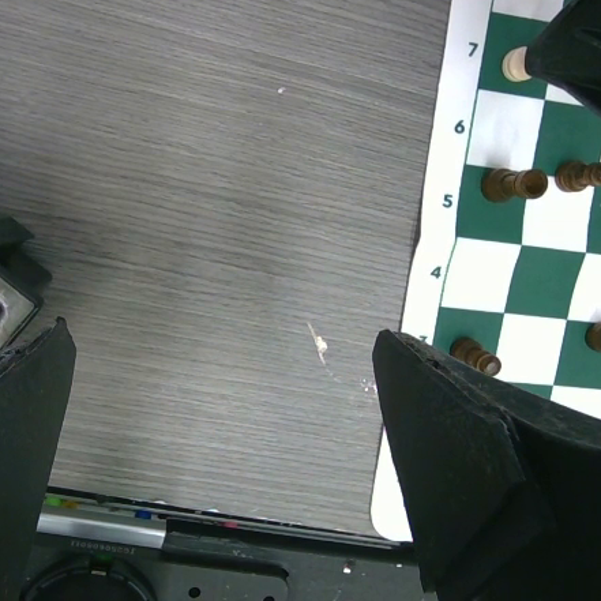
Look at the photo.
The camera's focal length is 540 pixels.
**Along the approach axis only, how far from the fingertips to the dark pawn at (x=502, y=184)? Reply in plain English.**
11.7 cm more.

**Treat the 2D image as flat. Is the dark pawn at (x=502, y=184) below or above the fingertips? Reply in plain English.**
In the 2D image, the dark pawn at (x=502, y=184) is above the fingertips.

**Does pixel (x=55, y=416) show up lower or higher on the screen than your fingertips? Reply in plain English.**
Pixel (x=55, y=416) is lower in the camera image.

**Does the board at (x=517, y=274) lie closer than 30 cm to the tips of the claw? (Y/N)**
Y

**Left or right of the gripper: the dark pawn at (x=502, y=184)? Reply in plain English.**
The dark pawn at (x=502, y=184)? right.

